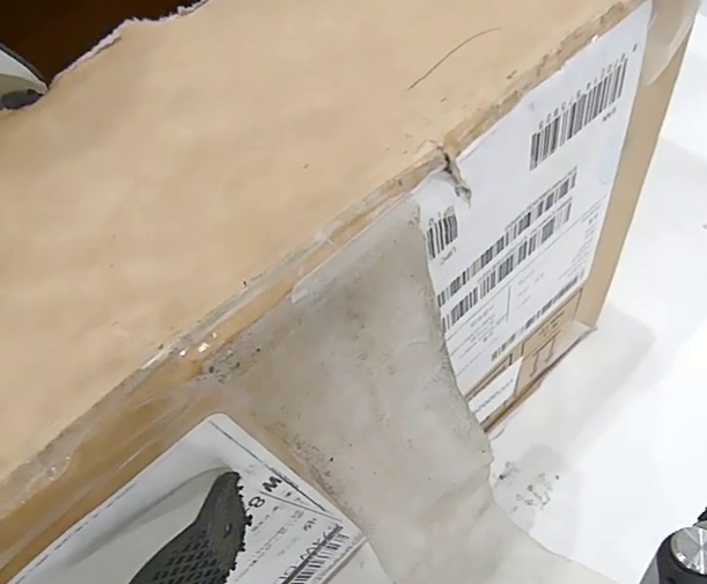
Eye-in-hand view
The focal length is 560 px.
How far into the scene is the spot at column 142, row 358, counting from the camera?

approx. 0.098 m

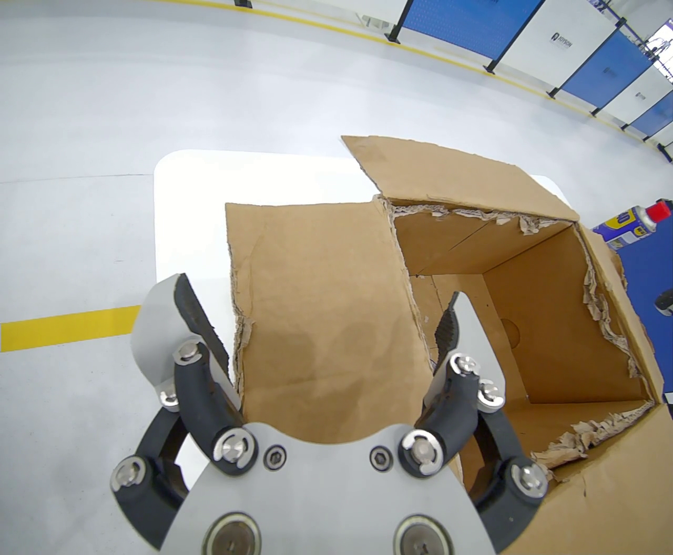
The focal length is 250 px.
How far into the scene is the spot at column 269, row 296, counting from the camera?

approx. 0.141 m

